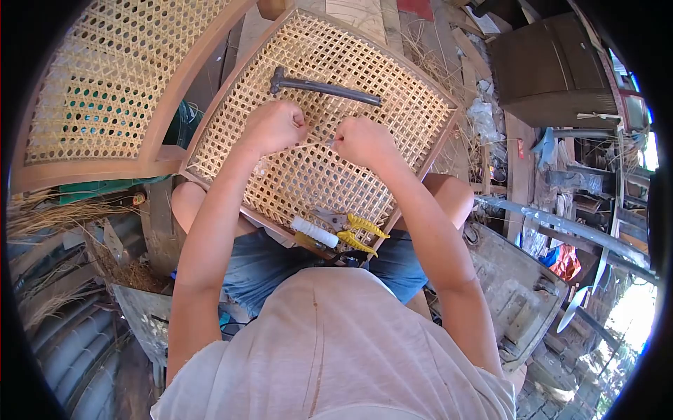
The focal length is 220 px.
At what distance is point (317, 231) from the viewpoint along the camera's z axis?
43.2 cm

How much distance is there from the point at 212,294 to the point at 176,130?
1.701 feet

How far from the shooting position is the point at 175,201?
363 millimetres

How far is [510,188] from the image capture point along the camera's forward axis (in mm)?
1045

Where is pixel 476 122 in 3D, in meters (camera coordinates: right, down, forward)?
(0.866, -0.627, 1.025)

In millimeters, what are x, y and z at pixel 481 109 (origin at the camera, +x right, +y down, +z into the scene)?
(899, -708, 970)

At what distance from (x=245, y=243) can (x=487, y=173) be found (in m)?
1.320

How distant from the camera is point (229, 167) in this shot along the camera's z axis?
0.857 feet

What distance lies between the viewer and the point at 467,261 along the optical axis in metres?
0.267

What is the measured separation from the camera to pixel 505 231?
3.611ft

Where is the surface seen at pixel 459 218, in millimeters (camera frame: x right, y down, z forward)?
(275, -11, 430)

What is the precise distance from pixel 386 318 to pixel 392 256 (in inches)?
8.89

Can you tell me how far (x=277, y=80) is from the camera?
1.096 ft

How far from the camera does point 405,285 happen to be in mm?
486

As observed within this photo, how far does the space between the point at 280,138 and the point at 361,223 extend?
23.1 cm

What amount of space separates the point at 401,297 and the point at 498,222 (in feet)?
4.016

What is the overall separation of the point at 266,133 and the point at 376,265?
363 millimetres

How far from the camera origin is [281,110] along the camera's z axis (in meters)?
0.289
